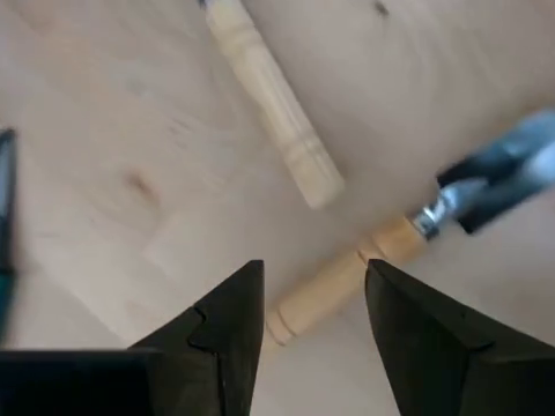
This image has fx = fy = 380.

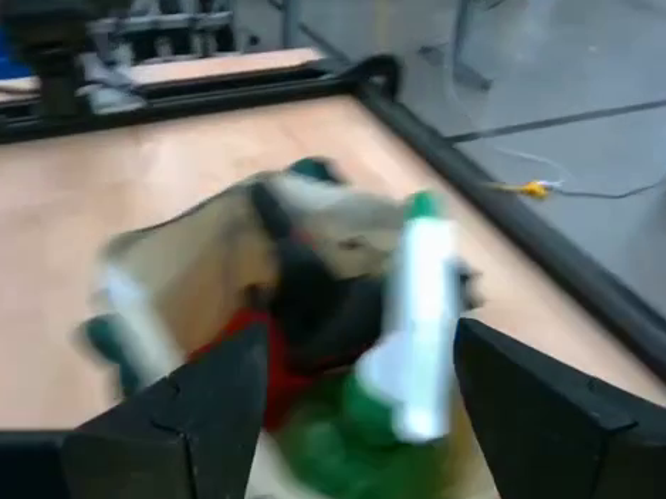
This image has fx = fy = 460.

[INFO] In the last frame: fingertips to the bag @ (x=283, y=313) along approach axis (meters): 0.11
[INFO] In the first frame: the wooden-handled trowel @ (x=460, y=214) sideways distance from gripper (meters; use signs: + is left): -0.06
